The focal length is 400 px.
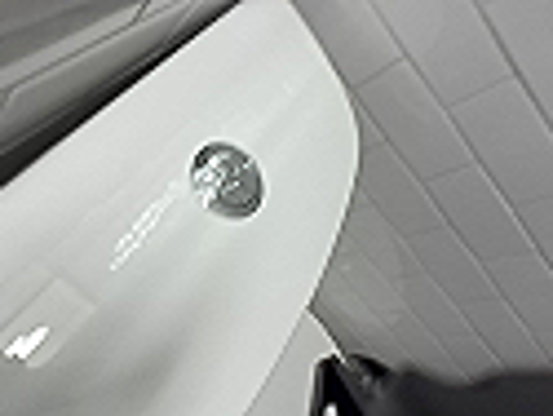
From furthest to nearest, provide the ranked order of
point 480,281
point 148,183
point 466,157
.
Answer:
point 480,281
point 466,157
point 148,183

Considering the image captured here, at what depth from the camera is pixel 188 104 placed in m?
0.294

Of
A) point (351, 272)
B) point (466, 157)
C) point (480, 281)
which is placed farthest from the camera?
point (351, 272)

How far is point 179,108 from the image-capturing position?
289 millimetres

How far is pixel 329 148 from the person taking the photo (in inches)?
15.34

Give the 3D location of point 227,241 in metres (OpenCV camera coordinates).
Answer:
(-0.035, 0.024, 0.282)

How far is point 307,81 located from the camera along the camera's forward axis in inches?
15.59

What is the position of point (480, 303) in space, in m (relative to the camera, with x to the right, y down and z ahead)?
(0.304, 0.143, 0.590)

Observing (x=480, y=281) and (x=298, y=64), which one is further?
(x=480, y=281)

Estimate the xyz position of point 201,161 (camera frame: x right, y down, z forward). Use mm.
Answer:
(-55, -34, 290)

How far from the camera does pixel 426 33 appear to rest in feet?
1.337

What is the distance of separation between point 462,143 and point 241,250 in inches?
12.24

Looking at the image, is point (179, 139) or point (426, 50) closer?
point (179, 139)

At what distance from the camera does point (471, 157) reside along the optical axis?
0.459 m

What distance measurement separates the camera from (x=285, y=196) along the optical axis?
0.330 metres

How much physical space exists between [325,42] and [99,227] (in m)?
0.347

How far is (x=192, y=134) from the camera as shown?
29.1 cm

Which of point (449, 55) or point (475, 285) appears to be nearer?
point (449, 55)

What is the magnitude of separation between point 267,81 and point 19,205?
0.740 ft

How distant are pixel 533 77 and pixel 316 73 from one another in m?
0.208

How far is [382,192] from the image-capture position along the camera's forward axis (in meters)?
0.550

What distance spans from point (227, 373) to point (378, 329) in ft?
1.869

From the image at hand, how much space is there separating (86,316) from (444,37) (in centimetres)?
40.4
